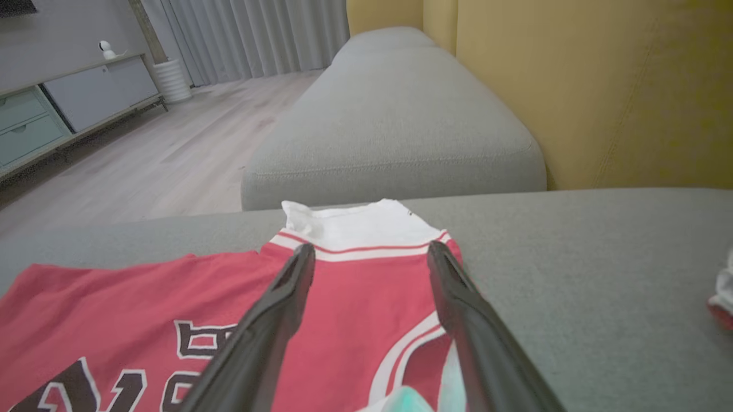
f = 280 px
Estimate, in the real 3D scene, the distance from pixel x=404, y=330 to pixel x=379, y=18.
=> 2754 millimetres.
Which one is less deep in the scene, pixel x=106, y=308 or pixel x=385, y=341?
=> Pixel x=385, y=341.
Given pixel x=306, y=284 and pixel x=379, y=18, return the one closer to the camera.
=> Pixel x=306, y=284.
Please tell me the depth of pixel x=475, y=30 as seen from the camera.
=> 932 millimetres.
